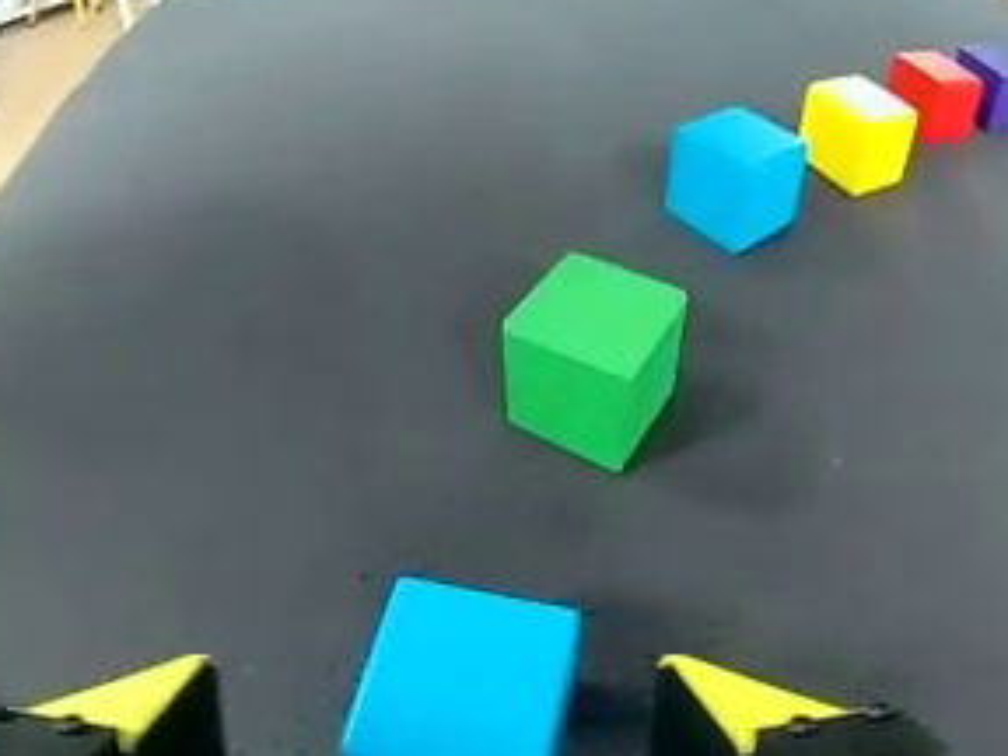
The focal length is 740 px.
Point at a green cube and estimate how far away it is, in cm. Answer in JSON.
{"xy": [593, 341], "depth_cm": 14.4}
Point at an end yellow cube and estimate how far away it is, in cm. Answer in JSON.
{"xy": [855, 131], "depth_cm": 20.9}
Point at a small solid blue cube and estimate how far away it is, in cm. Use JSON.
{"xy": [467, 673], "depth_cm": 10.2}
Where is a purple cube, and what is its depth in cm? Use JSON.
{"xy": [1006, 78], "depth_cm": 23.5}
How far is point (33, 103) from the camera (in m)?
2.430
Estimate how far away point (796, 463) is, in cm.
15.5
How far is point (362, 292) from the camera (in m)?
0.204
